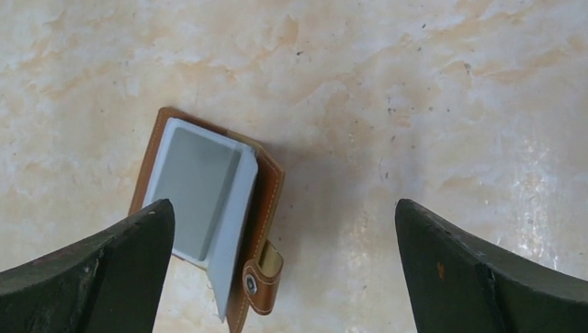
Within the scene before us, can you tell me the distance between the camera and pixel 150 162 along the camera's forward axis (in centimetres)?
30.6

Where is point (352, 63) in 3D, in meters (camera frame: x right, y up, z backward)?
(0.038, 0.068, -0.259)

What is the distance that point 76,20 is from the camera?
13.03 inches

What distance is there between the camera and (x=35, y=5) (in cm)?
34.5

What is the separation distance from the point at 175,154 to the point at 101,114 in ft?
0.29

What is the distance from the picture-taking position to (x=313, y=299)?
275mm

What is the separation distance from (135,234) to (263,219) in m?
0.11

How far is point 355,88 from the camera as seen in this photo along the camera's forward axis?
25.9cm

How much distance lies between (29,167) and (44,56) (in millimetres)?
100

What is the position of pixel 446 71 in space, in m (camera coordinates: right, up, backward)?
(0.093, 0.058, -0.241)

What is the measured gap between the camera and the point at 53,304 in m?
0.07

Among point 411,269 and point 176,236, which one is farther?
point 176,236

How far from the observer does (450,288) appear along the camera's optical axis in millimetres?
99

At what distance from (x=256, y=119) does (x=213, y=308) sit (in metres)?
0.14

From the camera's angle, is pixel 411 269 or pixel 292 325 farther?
pixel 292 325

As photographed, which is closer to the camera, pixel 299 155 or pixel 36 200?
pixel 299 155

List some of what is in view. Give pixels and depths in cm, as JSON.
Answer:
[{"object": "brown leather card holder", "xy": [267, 185], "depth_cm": 22.3}]

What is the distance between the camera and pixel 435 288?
10.9cm
